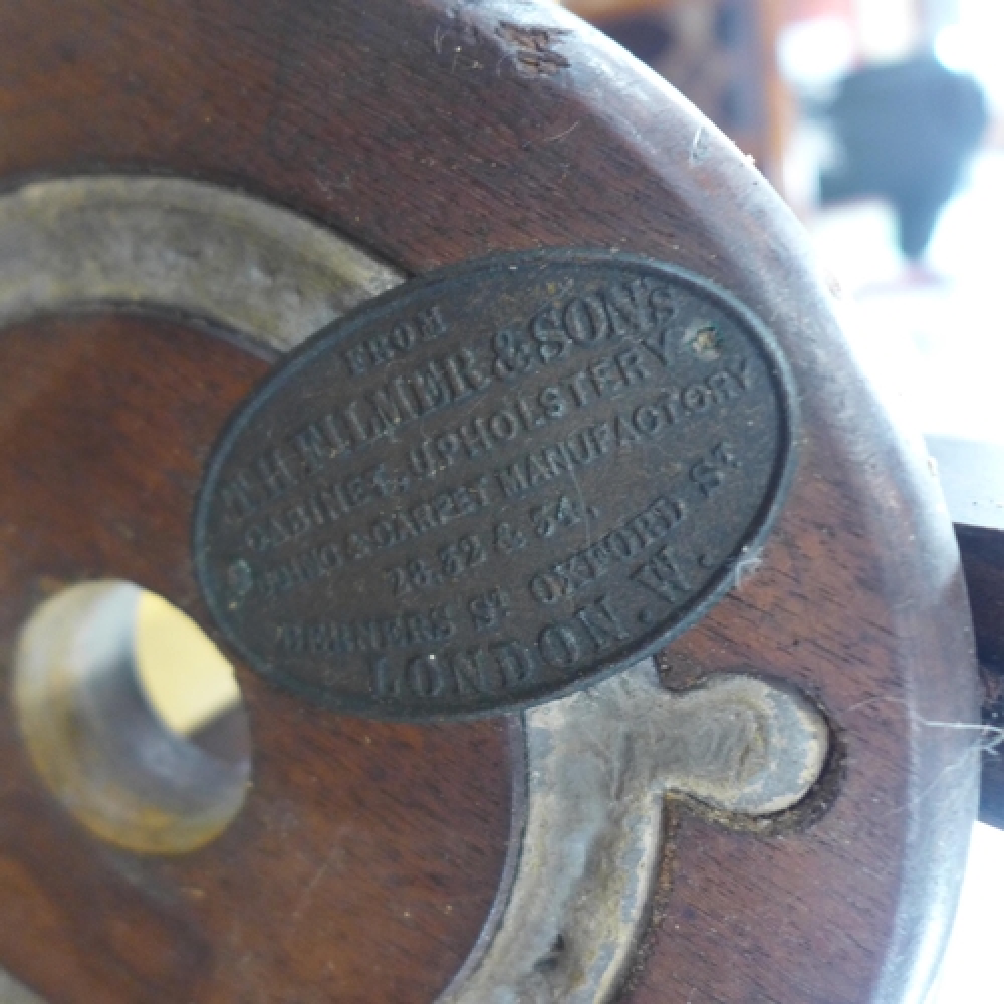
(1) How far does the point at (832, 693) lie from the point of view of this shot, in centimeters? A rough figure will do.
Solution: 13 centimeters.
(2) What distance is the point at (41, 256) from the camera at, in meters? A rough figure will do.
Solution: 0.15 meters.
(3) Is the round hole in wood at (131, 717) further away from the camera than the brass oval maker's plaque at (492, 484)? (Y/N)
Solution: Y.
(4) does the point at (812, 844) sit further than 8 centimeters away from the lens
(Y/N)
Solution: Y.
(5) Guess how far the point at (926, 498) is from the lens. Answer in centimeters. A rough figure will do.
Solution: 13 centimeters.
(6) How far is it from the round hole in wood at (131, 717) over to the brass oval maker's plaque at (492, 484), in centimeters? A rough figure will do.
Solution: 7 centimeters.
